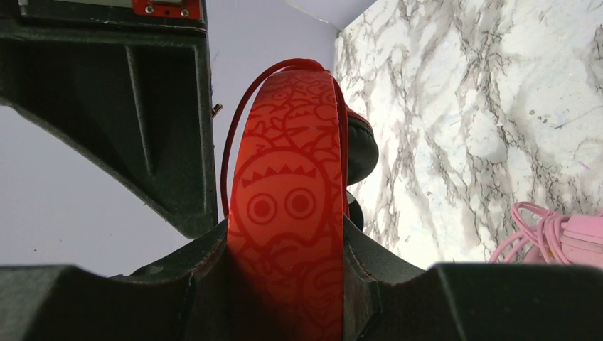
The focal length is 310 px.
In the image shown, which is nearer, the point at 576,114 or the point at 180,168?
the point at 180,168

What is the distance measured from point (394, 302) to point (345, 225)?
6.7 centimetres

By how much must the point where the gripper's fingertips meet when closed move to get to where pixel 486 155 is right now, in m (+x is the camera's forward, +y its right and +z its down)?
(0.251, 0.245, -0.042)

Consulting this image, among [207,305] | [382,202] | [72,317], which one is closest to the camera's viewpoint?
[72,317]

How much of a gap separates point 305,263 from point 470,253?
374 millimetres

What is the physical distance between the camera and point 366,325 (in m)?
0.06

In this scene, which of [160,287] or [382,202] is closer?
[160,287]

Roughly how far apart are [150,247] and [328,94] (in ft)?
1.71

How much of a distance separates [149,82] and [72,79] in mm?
25

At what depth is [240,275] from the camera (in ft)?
0.31

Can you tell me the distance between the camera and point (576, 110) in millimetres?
326

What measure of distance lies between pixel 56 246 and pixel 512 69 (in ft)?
2.28

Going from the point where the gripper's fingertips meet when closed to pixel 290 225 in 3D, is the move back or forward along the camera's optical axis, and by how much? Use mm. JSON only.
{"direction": "back", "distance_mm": 52}

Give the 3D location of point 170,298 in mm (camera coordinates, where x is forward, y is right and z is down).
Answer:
(57, -25, 23)

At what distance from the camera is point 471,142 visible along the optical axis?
423 mm

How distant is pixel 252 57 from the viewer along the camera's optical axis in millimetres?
698

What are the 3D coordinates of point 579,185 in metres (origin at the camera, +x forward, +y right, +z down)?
(0.310, 0.280, 0.011)

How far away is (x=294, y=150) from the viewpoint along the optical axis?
10.6 centimetres

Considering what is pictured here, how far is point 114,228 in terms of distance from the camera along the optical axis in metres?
0.51

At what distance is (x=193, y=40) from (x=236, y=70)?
0.61 metres

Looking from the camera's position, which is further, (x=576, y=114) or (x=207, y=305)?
(x=576, y=114)

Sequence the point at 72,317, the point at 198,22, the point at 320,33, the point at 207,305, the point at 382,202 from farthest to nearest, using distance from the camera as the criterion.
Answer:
1. the point at 320,33
2. the point at 382,202
3. the point at 198,22
4. the point at 207,305
5. the point at 72,317

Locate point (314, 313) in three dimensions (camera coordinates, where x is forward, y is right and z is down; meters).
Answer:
(0.092, 0.003, 0.042)

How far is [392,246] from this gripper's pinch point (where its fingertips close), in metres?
0.40

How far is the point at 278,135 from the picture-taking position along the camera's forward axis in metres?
0.11

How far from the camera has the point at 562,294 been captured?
0.03m

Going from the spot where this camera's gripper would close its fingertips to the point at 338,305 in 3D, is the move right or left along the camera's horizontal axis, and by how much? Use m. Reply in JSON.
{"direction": "right", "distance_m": 0.018}
